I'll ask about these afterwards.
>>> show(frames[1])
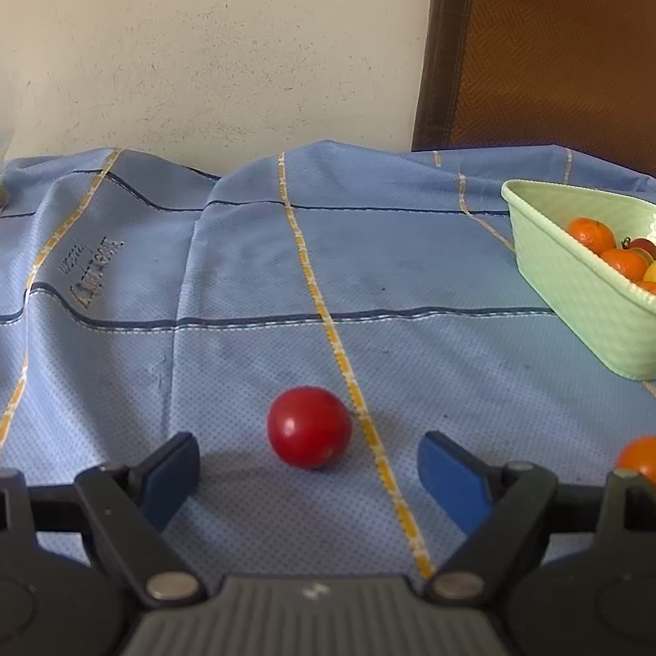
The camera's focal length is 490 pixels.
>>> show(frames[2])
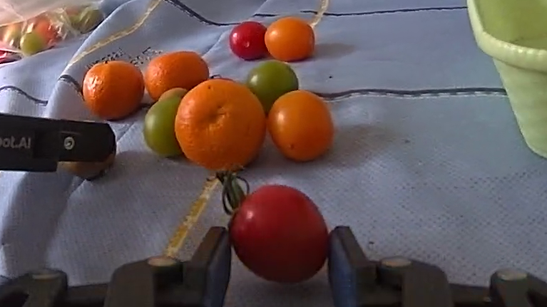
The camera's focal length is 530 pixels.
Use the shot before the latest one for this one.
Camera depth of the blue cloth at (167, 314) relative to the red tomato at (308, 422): farther.
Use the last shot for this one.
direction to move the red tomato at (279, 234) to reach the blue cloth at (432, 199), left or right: right
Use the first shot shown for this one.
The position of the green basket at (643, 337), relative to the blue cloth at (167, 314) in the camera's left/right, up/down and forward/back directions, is 221 mm right, 11 mm down and 43 mm back.
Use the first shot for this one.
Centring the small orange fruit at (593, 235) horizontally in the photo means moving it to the left.
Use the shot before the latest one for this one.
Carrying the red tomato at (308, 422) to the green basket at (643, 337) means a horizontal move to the right in the frame.
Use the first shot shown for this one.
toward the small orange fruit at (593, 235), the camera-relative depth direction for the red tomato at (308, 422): farther
